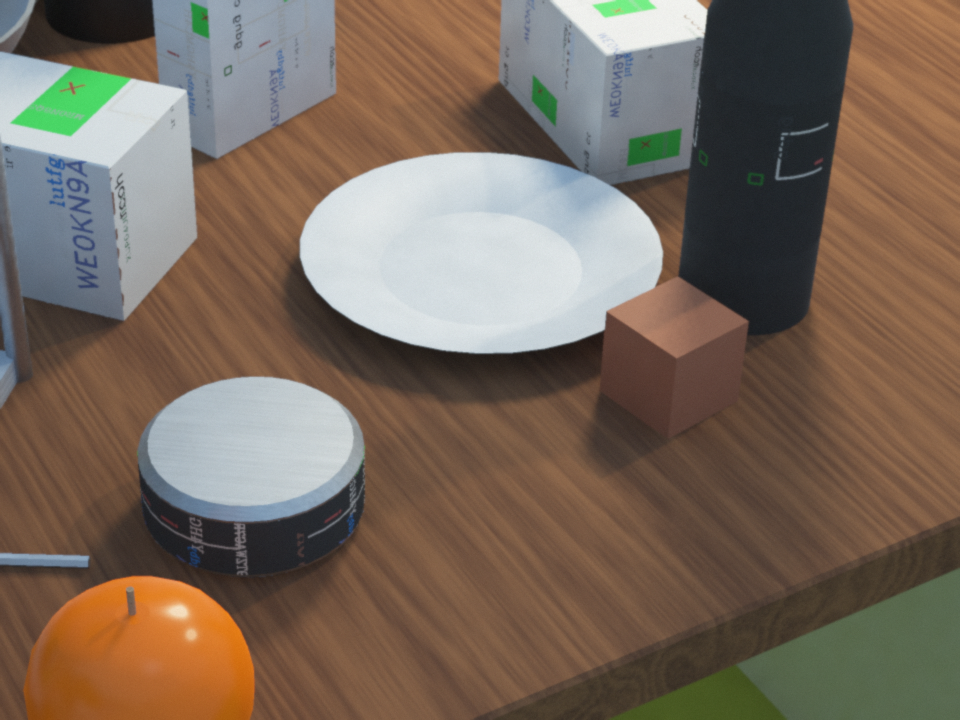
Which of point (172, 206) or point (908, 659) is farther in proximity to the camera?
point (908, 659)

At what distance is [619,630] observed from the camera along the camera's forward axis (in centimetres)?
70.9

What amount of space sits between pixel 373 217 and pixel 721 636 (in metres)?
0.287

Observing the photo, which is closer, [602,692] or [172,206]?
[602,692]

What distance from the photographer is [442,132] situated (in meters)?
0.992

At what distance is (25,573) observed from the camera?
724mm

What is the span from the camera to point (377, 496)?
2.508ft

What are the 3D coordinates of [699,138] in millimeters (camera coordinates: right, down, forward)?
(92, -93, 823)

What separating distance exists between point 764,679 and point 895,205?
851 mm

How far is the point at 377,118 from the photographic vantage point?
1.001m

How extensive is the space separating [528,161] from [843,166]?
16.2 cm

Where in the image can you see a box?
(608, 79)

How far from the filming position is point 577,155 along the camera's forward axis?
3.162 ft

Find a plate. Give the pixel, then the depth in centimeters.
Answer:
(479, 252), 89.7 centimeters

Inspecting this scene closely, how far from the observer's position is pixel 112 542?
2.423ft

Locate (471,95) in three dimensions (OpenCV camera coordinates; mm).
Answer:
(-4, -138, 1024)

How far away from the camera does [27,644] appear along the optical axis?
0.695 m

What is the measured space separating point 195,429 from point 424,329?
133 millimetres

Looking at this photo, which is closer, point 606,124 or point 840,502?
point 840,502
